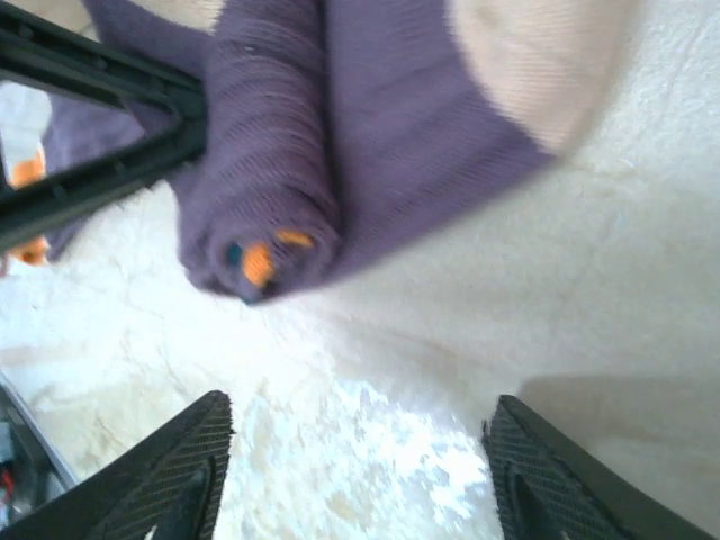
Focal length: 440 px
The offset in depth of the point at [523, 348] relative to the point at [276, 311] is -5.8 centimetres.
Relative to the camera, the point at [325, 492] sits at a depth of 13.5 centimetres.
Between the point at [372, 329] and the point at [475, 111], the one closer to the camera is the point at [475, 111].
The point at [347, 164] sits 12.6 centimetres from the camera.
